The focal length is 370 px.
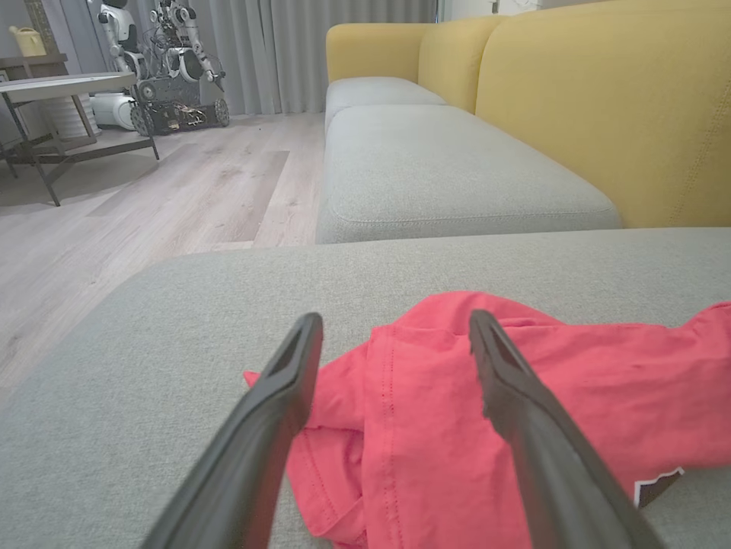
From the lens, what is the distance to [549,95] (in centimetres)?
95.8

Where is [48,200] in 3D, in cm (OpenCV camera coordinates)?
(-143.1, -33.5, 174.8)

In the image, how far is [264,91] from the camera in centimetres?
349.0

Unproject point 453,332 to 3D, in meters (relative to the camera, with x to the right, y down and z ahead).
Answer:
(0.062, 0.040, 0.256)

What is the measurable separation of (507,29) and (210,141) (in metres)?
2.078

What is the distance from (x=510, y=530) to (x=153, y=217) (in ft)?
5.507

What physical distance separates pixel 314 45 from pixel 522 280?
11.958 feet

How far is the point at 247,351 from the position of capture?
0.997 ft

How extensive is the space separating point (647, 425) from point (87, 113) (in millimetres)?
3603

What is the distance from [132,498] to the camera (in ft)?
0.696

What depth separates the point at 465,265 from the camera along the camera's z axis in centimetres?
40.2

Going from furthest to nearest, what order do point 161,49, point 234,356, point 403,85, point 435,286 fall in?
point 161,49, point 403,85, point 435,286, point 234,356

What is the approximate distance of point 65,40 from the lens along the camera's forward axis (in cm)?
311.1

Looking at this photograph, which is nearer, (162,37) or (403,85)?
(403,85)

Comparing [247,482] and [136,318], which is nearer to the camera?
[247,482]

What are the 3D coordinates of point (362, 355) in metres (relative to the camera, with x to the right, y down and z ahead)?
(-0.001, 0.053, 0.243)

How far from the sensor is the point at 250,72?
340.5 centimetres

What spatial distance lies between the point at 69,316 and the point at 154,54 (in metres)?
2.842

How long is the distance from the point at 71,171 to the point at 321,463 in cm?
258.6

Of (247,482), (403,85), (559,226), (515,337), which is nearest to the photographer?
(247,482)

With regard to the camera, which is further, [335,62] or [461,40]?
[335,62]

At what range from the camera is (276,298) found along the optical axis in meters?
0.368

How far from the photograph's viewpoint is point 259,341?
0.314m
